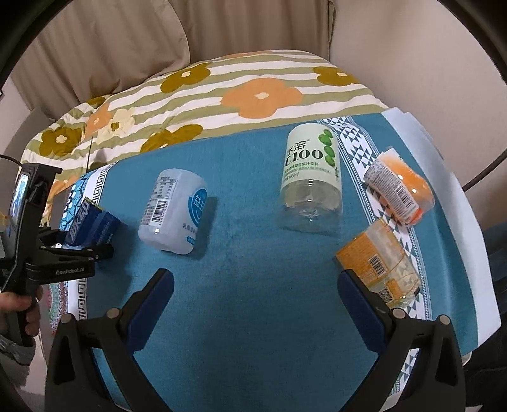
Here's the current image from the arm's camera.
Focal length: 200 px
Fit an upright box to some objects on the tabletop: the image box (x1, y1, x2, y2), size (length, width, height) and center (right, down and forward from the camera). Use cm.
- orange snack package: [364, 148, 435, 225]; [8.5, 5.4, 5.6]; [17.0, -1.8, 18.5] cm
- white plastic bottle: [138, 169, 207, 254]; [7.8, 4.9, 6.0]; [-7.5, 1.1, 19.3] cm
- white plastic bottle: [280, 123, 342, 234]; [10.3, 6.5, 6.2]; [6.0, -3.1, 20.0] cm

